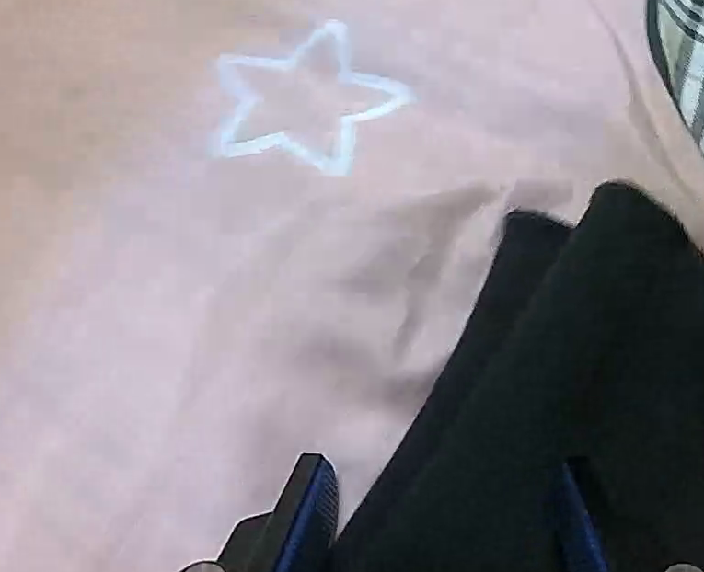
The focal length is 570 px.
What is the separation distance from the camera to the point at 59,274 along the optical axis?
0.167 meters

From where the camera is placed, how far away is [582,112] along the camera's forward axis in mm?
186

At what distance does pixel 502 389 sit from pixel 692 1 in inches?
8.61

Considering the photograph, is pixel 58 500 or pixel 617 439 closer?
pixel 617 439

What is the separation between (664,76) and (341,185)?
139mm

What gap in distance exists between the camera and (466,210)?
0.172 meters

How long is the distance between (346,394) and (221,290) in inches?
1.87

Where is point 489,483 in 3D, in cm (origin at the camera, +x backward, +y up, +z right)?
(-11.7, -4.3, 2.9)

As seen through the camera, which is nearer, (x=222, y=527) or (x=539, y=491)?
(x=539, y=491)

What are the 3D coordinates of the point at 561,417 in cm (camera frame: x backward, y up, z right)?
(-12.3, -3.1, 4.8)

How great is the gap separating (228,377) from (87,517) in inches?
2.38

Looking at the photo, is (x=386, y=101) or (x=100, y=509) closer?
(x=100, y=509)

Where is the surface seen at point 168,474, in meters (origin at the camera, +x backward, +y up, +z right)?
(-0.147, -0.051, -0.052)

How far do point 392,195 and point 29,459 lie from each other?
5.50 inches

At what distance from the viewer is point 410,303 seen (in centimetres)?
16.2

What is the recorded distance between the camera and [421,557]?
0.359 ft

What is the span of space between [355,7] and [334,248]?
10.3cm

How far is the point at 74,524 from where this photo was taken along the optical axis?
142mm

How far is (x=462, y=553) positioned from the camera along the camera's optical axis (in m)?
0.109

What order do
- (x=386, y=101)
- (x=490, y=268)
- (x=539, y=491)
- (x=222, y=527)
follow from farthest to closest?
(x=386, y=101) → (x=490, y=268) → (x=222, y=527) → (x=539, y=491)

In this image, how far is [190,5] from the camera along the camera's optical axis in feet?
0.676

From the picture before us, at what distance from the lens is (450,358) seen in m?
0.153

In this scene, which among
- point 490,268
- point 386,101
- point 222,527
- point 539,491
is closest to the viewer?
point 539,491
